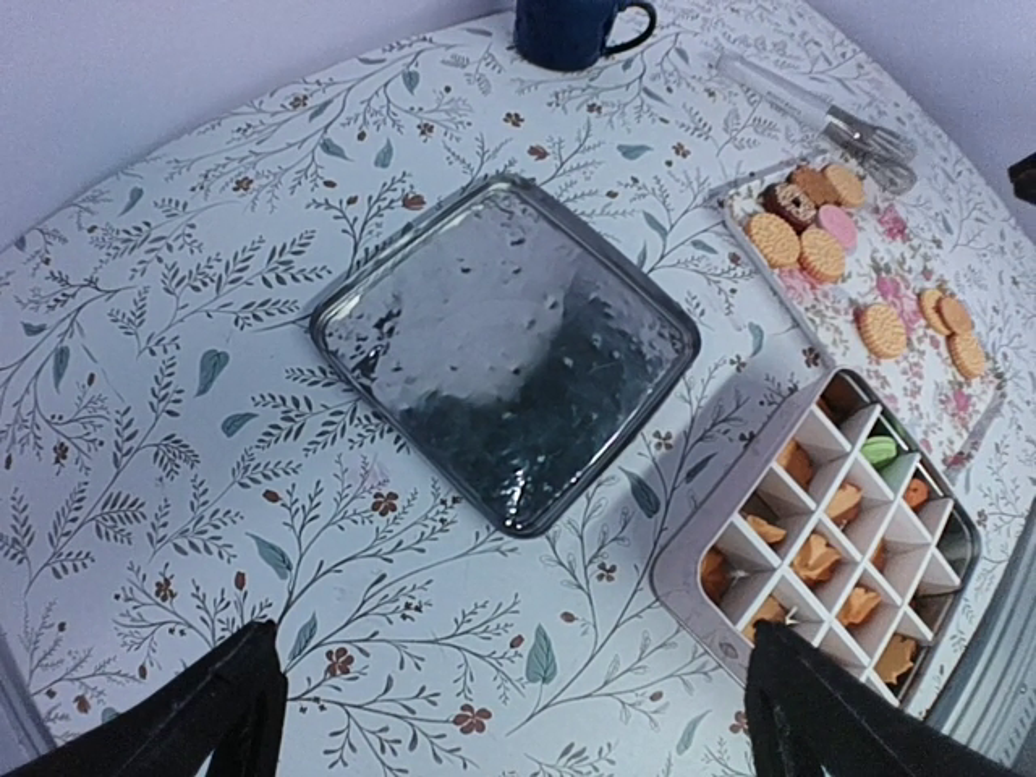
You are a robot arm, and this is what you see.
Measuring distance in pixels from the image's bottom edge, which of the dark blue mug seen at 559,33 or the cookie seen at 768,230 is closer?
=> the cookie
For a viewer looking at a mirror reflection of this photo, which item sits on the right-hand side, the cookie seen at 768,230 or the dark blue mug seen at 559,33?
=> the dark blue mug
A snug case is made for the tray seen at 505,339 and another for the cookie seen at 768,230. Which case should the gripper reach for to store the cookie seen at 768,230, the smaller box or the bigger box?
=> the smaller box
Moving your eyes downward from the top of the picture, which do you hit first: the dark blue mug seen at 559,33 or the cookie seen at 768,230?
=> the dark blue mug
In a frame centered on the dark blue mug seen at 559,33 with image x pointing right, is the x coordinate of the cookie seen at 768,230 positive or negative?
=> positive
